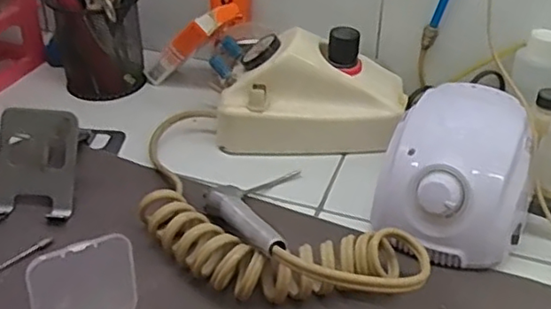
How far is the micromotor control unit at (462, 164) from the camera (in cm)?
46.4
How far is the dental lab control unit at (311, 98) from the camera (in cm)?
54.5
